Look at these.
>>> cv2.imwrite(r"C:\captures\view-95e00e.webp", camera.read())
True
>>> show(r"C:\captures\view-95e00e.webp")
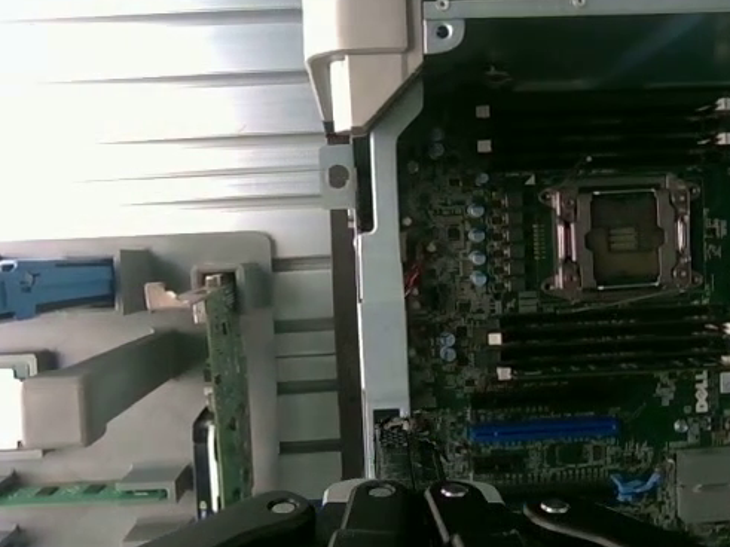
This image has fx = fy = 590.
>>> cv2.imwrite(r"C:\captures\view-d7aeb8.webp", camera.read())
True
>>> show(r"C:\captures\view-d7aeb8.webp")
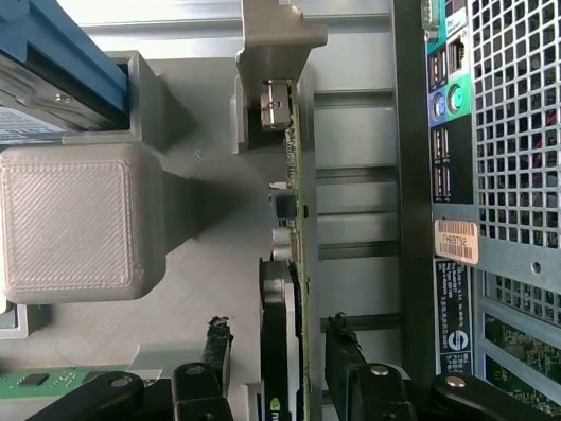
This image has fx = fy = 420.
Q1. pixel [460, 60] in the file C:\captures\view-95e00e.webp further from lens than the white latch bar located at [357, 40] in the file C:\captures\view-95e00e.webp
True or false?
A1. True.

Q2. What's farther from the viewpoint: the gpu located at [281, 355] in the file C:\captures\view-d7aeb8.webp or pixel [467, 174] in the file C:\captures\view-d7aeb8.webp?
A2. Pixel [467, 174] in the file C:\captures\view-d7aeb8.webp.

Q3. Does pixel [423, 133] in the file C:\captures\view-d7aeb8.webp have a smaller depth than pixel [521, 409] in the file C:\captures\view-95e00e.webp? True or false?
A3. True.

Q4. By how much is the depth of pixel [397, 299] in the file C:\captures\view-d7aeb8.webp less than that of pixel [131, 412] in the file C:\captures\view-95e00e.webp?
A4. 15.0 centimetres.

